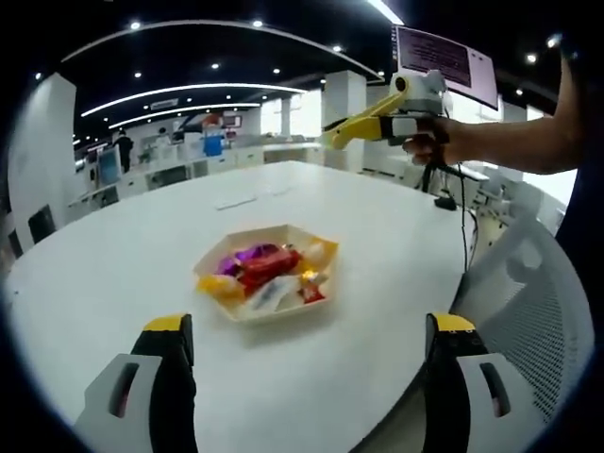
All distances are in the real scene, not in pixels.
distance from the point at (309,340) to the point at (181,132): 698.7 cm
camera distance difference the point at (395,185) vs the point at (309,340): 65.0 cm
the point at (181,132) z-depth: 487.5 cm
estimated depth of the point at (367,307): 23.9 cm
the point at (244,389) depth: 13.6 cm
the point at (367,307) ↔ the point at (343,385) distance: 11.4 cm
the point at (343,385) distance from lens: 14.5 cm
